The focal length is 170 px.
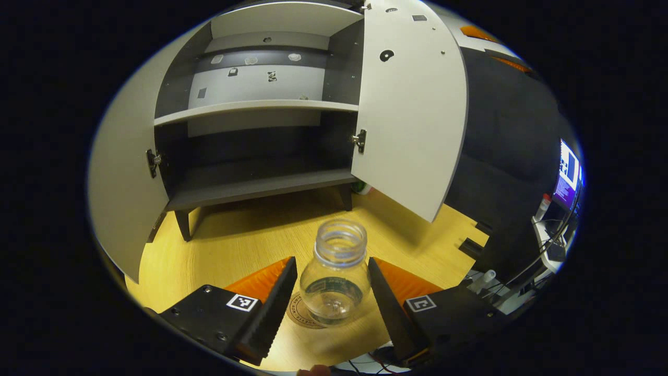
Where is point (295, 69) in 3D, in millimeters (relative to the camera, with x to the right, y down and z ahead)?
(-132, -489, 429)

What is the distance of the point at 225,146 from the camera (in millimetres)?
452

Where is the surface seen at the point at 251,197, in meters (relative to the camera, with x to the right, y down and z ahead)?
(-0.159, 0.014, 0.298)

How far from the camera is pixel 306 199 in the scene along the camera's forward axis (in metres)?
0.504

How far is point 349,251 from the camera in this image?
0.105 m

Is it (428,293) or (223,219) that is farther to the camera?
(223,219)

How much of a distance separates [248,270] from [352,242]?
255 mm

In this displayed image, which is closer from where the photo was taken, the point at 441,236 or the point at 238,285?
the point at 238,285

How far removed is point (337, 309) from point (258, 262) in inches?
9.13

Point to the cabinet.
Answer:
(261, 112)

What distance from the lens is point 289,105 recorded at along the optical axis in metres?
0.276

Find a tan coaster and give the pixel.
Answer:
[301, 313]

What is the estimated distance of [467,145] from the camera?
0.675m

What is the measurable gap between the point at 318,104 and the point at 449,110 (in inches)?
9.61

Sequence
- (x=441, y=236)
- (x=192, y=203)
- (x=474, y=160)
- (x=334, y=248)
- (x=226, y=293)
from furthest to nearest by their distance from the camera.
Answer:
1. (x=474, y=160)
2. (x=441, y=236)
3. (x=192, y=203)
4. (x=334, y=248)
5. (x=226, y=293)

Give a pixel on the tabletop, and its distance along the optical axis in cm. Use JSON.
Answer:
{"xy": [234, 245], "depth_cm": 30.1}

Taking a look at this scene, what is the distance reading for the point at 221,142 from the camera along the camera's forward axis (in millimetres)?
438

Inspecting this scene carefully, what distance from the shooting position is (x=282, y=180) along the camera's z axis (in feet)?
1.163

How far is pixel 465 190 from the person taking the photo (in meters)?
0.809

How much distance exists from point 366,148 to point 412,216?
26.8 centimetres
